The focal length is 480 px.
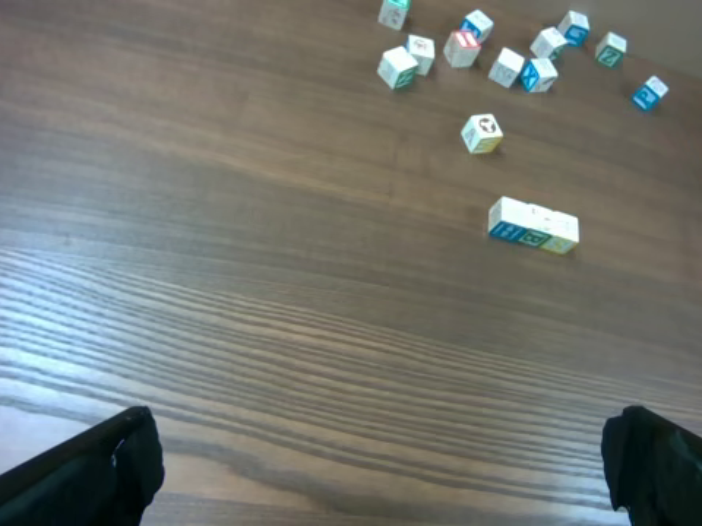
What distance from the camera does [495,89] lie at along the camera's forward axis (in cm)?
57.9

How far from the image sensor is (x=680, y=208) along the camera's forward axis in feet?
1.853

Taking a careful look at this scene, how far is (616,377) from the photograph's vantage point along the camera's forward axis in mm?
445

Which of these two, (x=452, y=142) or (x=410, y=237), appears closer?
(x=410, y=237)

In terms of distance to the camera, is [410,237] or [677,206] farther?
[677,206]

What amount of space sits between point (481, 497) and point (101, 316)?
1.083 ft

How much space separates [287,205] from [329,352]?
0.473 ft

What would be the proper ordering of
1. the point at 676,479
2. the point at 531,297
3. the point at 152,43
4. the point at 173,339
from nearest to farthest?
1. the point at 676,479
2. the point at 173,339
3. the point at 531,297
4. the point at 152,43

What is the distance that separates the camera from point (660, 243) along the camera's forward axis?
0.532m

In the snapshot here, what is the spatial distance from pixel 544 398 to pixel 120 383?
352mm

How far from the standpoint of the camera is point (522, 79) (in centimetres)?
59.0

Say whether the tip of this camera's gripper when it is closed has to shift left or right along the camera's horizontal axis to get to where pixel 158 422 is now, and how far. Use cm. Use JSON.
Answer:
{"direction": "left", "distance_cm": 14.5}

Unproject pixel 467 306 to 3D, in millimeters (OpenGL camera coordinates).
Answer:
(111, -41, -443)

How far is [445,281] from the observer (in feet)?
1.476

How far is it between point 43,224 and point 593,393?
1.642 feet

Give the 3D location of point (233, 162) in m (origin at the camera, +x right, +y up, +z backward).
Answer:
(-0.109, 0.094, -0.457)

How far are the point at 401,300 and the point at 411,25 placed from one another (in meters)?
0.377

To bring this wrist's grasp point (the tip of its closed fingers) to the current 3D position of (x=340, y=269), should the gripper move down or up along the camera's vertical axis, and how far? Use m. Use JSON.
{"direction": "up", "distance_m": 0.028}

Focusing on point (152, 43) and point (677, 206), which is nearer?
point (152, 43)

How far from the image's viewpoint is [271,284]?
16.27 inches

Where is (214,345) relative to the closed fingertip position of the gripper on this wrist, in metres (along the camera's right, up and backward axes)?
(-0.114, -0.031, -0.288)

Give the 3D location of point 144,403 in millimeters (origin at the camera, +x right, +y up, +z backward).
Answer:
(-149, -103, -356)

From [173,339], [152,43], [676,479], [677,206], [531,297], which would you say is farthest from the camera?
[677,206]

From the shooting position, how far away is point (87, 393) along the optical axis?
35.2 centimetres

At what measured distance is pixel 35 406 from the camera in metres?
0.343

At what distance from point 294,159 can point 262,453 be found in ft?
0.881

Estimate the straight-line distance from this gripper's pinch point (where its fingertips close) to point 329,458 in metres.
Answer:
0.294
